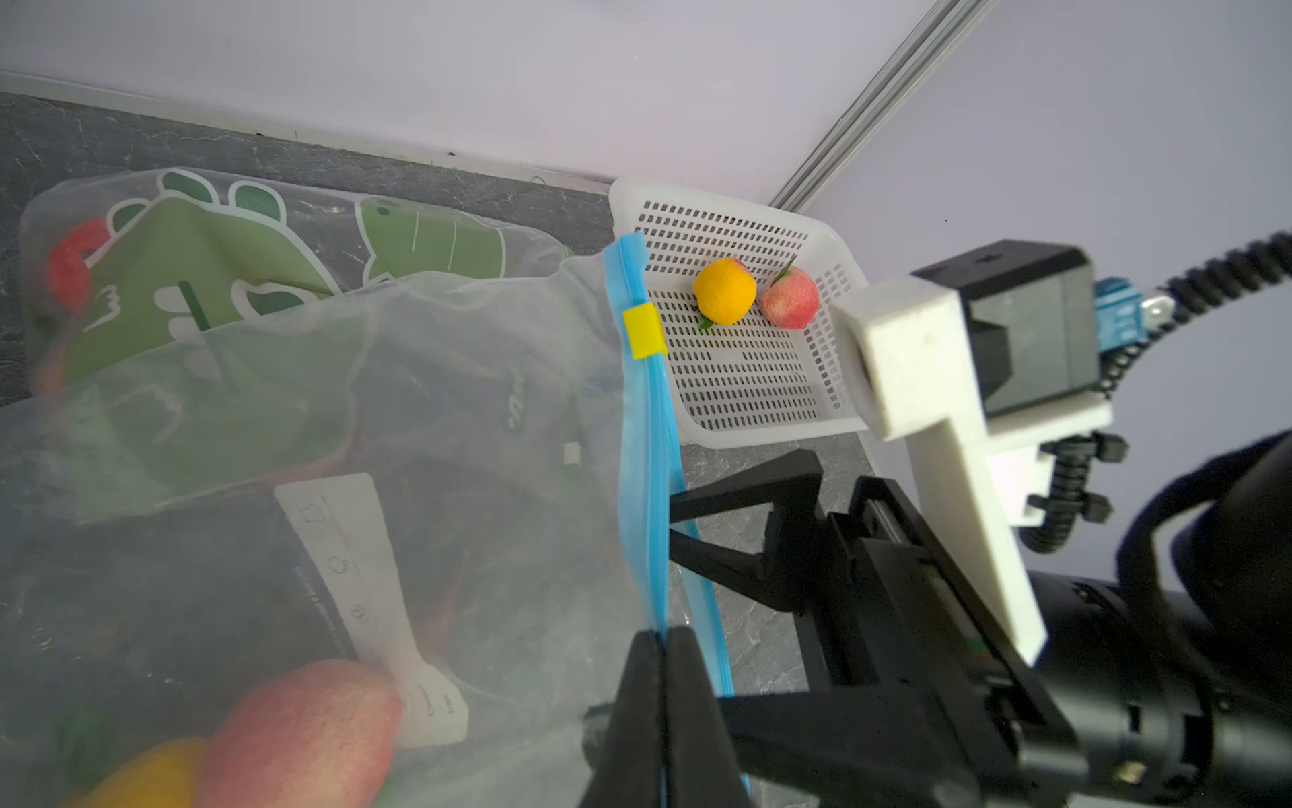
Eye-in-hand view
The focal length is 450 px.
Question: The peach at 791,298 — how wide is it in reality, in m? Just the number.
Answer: 0.064

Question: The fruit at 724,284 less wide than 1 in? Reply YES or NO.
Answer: NO

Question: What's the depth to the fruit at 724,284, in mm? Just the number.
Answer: 511

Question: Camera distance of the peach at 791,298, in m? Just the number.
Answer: 0.565

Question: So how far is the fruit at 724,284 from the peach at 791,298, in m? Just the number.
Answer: 0.107

